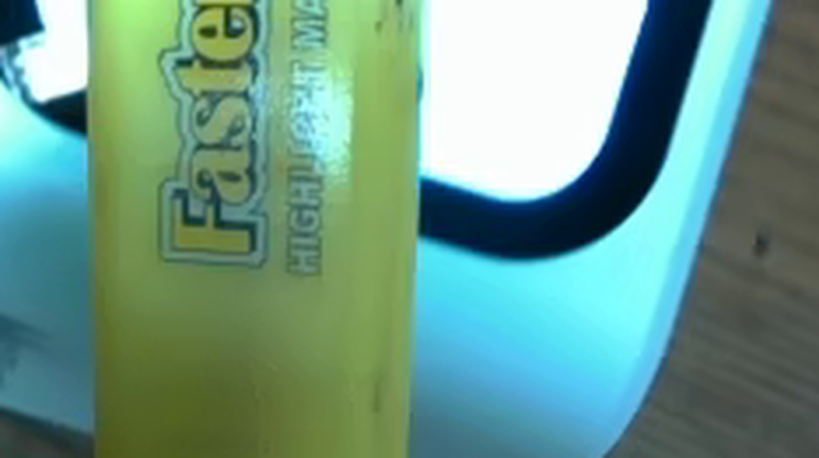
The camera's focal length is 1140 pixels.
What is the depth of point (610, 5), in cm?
11.4
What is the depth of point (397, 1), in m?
0.08
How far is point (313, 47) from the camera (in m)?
0.08
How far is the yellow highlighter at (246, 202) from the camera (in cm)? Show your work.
Physical size ≈ 2.3 cm
Opposite edges: (92, 202), (414, 202)
Size in the image = 414 - 92 = 322 px
Depth = focal length × physical size / size in the image = 1140 × 2.3 / 322 = 8.1 cm
